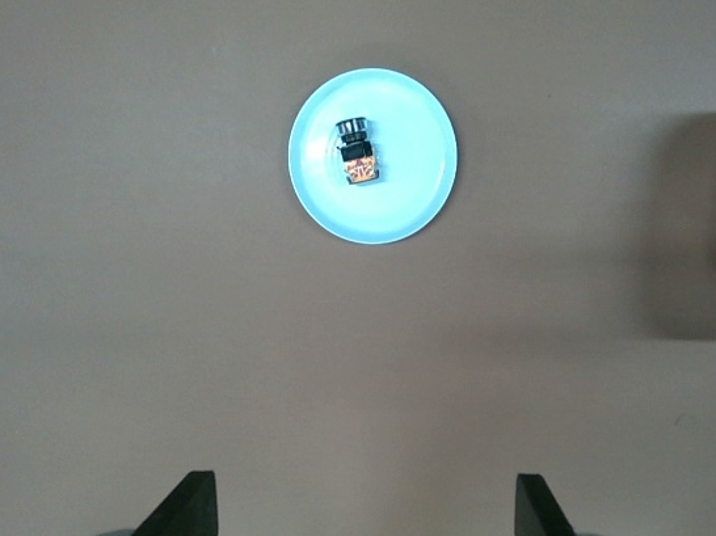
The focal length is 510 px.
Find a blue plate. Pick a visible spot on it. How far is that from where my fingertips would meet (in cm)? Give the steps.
Where the fingertips would meet: pixel (365, 501), depth ~ 16.4 cm
Blue plate: pixel (386, 209), depth ~ 58.1 cm
Forward = object depth - fingertip depth = 58.1 - 16.4 = 41.7 cm
Right of the fingertips ~ -0.3 cm
Down from the fingertips ~ -17.7 cm
Straight-line distance = sqrt(forward**2 + right**2 + down**2) = sqrt(41.7**2 + (-0.3)**2 + (-17.7)**2) = 45.3 cm
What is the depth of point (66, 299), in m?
0.62
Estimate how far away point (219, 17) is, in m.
0.55
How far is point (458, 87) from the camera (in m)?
0.55
